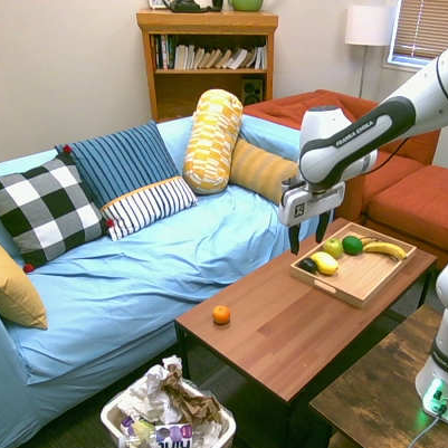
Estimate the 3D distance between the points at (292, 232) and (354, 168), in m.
0.250
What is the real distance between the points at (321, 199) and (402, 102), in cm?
36.4
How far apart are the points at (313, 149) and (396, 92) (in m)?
0.179
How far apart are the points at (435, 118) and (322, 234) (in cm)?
46.0
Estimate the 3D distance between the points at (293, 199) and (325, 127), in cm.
16.7
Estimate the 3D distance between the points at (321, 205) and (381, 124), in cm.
33.6
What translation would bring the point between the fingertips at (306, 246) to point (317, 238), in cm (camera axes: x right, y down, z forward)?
3.1, -2.1, 1.8
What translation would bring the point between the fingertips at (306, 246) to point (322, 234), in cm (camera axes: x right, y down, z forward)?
4.1, -3.2, 0.2
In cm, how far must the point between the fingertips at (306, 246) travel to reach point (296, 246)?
5.7
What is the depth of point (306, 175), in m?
0.882
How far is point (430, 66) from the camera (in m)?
0.719
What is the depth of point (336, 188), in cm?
109.2
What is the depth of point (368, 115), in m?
0.769
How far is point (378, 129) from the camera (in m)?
0.765
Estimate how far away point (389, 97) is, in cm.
75.2
